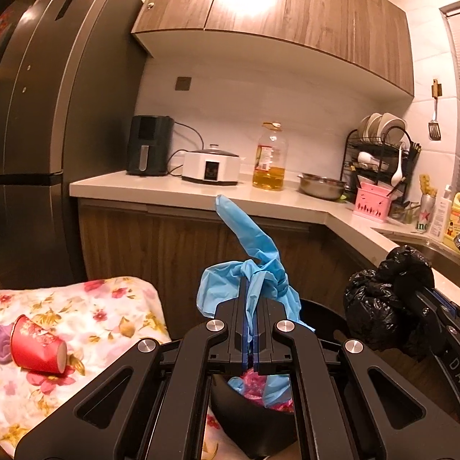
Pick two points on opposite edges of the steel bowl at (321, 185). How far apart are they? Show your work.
Physical span ≈ 23.9 cm
Edge pixels: (299, 182), (343, 192)
Span in the image = √((343 − 299)² + (192 − 182)²) = 45 px
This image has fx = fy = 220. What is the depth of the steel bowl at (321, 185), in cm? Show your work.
Distance = focal length × physical span ÷ span in the image = 220 × 23.9 ÷ 45 = 116.8 cm
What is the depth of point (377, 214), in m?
0.76
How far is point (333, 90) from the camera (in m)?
1.12
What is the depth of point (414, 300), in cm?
10.9
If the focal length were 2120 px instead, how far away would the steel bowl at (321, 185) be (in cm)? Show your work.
Distance = focal length × physical span ÷ span in the image = 2120 × 23.9 ÷ 45 = 1126.0 cm
